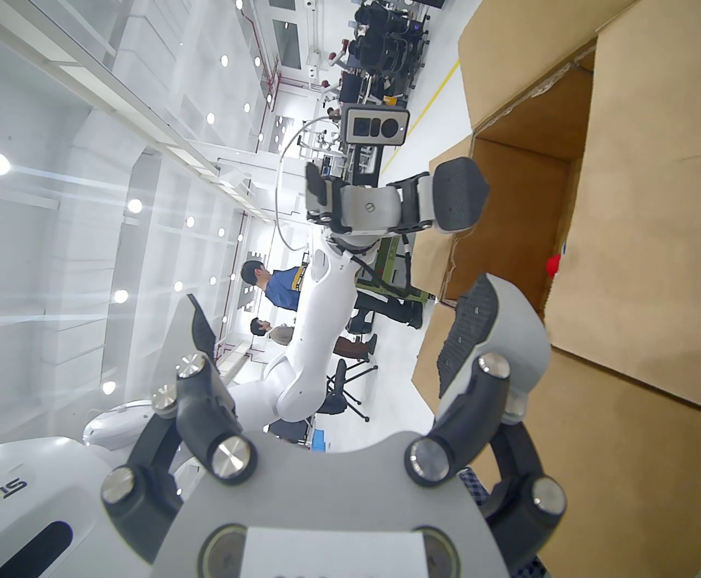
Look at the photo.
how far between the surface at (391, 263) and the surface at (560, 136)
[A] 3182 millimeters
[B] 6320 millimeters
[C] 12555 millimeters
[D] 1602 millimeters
D
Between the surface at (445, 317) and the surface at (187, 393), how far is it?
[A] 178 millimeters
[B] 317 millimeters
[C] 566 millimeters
B
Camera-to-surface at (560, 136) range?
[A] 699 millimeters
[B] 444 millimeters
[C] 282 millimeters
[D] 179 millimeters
C
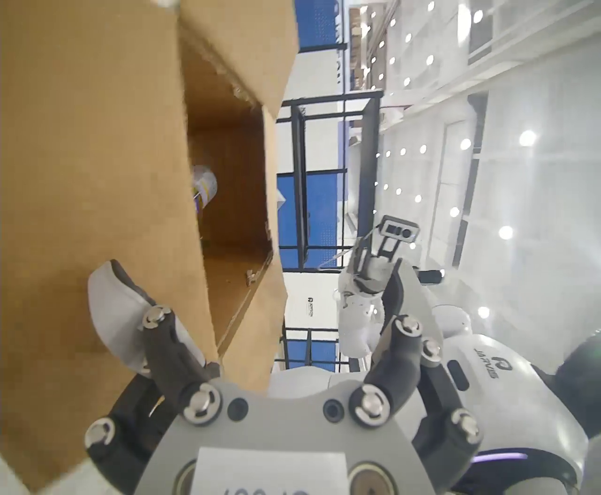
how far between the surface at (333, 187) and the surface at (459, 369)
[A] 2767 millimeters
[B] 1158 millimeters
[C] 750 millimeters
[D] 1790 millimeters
A
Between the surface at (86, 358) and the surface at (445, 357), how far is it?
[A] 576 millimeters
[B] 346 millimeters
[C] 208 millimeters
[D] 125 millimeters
A
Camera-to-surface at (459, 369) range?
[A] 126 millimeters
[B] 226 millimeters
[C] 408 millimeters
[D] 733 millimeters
C
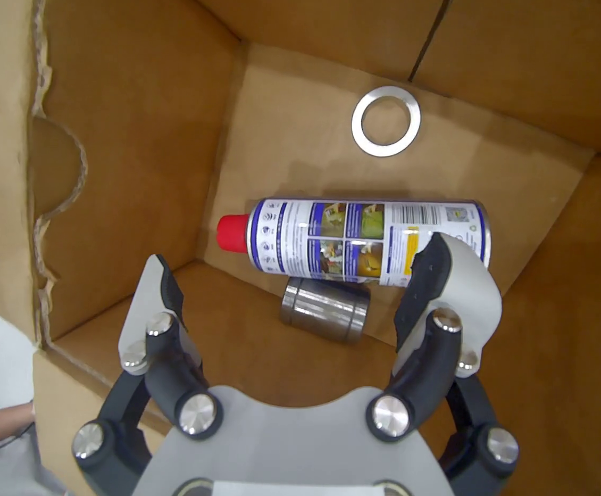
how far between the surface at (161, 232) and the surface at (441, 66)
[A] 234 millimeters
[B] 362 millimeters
A
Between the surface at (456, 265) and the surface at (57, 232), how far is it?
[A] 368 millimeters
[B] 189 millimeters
B
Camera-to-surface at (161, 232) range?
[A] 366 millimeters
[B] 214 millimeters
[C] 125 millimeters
B
